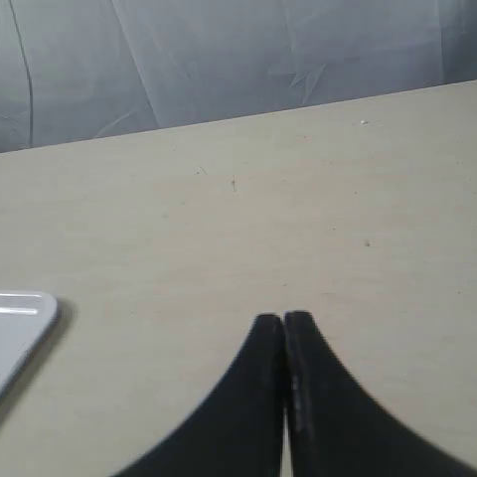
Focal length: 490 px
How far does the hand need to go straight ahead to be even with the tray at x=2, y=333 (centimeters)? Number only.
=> 24.0
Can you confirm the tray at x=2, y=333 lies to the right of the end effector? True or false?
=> false
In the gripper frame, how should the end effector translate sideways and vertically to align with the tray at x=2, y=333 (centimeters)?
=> left by 22.0, then down by 15.0
